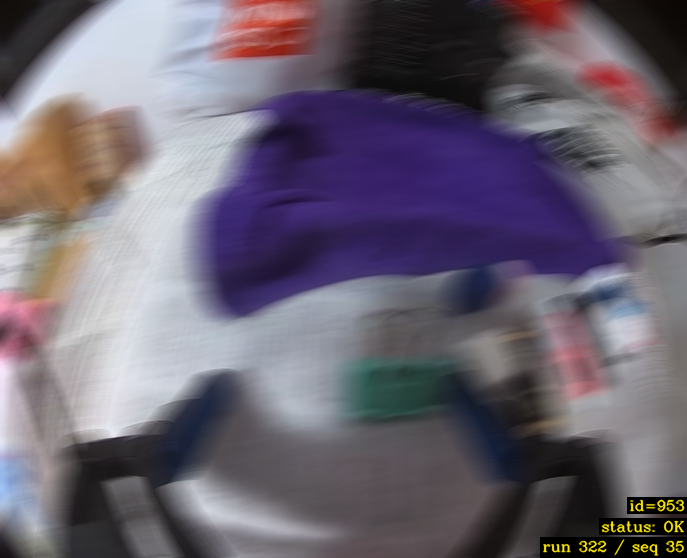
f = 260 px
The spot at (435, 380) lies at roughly ten centimetres from the camera.
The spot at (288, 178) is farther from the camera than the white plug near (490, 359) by four centimetres.
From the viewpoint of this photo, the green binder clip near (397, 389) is ten centimetres away.
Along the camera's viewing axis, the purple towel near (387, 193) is eighteen centimetres out.
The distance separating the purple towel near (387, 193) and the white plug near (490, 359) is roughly thirteen centimetres.
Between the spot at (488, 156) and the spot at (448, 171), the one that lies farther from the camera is the spot at (488, 156).
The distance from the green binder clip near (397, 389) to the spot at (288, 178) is thirteen centimetres.
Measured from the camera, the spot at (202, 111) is twenty-four centimetres away.
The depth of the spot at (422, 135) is twenty-four centimetres.
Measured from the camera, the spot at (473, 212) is eighteen centimetres away.
